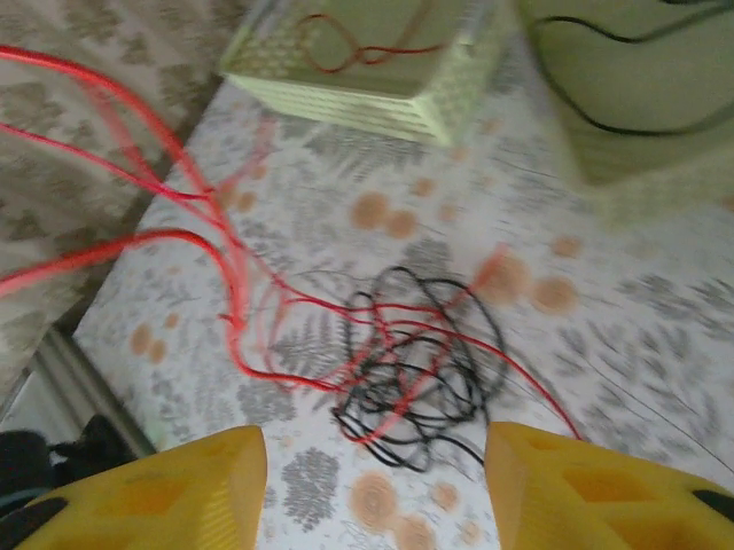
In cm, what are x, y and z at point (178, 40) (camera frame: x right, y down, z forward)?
(-27.9, -34.0, 64.4)

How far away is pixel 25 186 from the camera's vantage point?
0.577 m

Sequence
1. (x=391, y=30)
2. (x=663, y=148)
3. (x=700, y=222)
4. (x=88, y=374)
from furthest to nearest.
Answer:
(x=88, y=374) → (x=391, y=30) → (x=663, y=148) → (x=700, y=222)

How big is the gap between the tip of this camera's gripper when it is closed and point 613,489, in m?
0.044

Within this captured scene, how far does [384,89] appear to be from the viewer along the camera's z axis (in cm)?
46.8

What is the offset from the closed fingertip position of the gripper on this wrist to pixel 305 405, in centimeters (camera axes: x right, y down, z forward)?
(-5.8, 7.9, 30.1)

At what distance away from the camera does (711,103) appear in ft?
1.003

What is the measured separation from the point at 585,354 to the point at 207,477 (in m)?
0.286

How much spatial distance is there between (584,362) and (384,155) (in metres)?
0.264

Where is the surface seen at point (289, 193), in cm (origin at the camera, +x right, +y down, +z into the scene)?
(-8.9, -9.0, 49.5)

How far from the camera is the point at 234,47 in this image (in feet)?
1.634

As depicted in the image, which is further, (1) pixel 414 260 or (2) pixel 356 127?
(2) pixel 356 127

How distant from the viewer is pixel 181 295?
530mm

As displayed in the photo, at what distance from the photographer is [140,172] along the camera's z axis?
675 millimetres

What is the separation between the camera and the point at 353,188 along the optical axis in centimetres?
45.0

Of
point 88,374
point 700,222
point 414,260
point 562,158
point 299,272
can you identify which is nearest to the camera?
point 562,158

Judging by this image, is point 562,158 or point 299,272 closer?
point 562,158

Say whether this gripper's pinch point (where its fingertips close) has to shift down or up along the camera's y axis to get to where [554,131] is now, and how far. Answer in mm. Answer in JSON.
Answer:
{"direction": "up", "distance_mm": 123}

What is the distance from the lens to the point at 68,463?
17.61 inches

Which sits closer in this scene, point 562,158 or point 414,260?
point 562,158

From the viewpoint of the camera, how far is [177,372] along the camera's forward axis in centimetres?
49.0

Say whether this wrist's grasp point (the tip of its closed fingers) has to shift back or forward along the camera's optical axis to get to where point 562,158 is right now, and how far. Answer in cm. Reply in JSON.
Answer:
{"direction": "forward", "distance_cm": 17.0}

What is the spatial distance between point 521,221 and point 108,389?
1.681 feet

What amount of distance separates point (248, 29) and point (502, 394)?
470 millimetres

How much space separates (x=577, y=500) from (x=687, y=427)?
25.9 centimetres

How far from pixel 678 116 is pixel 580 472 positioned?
1.108 ft

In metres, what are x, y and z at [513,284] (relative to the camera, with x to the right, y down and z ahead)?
(0.108, 0.008, 0.338)
